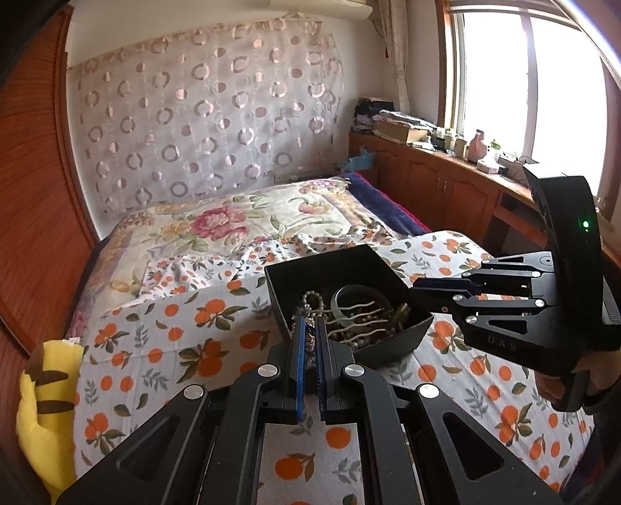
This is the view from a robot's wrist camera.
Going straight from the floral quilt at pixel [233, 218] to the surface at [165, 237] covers 331 mm.
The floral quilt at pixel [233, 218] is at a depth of 1040 mm.
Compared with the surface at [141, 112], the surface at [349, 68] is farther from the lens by 403 mm.
